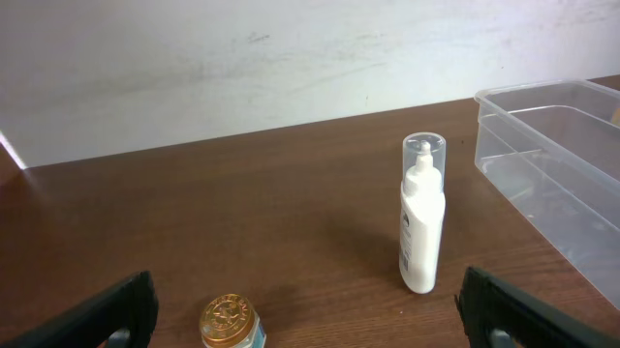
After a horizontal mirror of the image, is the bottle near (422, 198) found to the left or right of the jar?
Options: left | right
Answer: left
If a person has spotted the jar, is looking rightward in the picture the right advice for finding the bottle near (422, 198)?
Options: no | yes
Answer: yes
